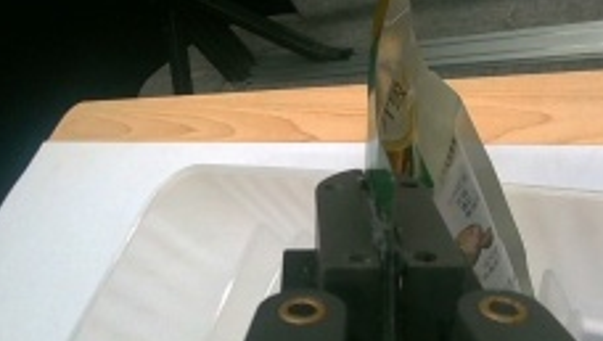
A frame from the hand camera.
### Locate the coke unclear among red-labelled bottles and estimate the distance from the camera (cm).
No coke unclear among red-labelled bottles in view, so I can't say.

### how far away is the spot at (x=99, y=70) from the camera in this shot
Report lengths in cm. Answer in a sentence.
The estimated depth of the spot at (x=99, y=70) from the camera is 126.3 cm.

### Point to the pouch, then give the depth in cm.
(x=419, y=151), 12.4 cm

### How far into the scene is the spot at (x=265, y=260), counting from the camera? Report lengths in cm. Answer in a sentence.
From the lens, the spot at (x=265, y=260) is about 26.2 cm away.

